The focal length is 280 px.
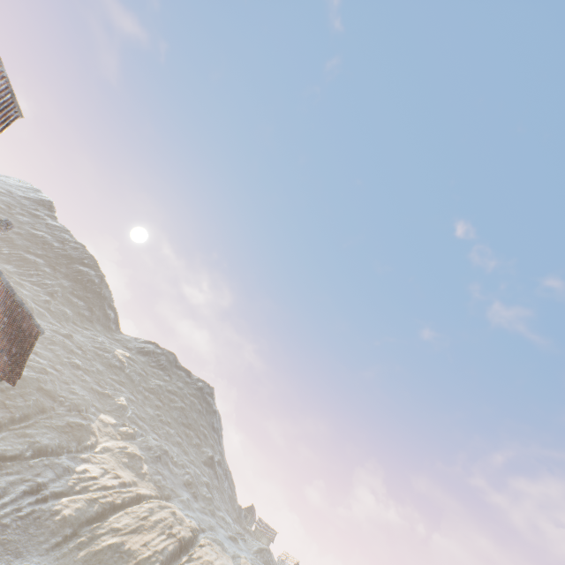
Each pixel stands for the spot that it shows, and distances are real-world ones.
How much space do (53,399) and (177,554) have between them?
100 feet

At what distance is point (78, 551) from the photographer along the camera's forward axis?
28.7 m

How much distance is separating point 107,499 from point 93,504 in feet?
8.73

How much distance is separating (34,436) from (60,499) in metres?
9.73

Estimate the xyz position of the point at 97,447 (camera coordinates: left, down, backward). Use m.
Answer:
(30.48, 27.14, -46.56)

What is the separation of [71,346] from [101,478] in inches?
1611

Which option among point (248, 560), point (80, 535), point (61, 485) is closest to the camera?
point (80, 535)

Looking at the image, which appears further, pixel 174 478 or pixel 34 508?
pixel 174 478

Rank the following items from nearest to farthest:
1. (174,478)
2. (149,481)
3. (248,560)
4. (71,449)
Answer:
(71,449) → (149,481) → (248,560) → (174,478)

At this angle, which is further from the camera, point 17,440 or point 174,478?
point 174,478

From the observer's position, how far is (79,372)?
6297cm

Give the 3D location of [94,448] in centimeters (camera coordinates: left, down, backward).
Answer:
(3048, 2690, -4591)

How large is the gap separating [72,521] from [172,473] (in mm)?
31713

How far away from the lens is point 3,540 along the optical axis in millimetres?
25078

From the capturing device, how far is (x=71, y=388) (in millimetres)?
53656

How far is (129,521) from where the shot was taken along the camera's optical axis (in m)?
35.9

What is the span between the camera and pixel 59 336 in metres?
69.0

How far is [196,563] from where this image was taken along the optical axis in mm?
35906

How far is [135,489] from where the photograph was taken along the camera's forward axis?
140ft

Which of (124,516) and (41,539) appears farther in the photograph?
(124,516)

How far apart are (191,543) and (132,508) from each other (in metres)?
10.3

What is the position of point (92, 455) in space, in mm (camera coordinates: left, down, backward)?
(28979, 26289, -43031)

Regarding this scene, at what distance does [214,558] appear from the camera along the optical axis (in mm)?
39875
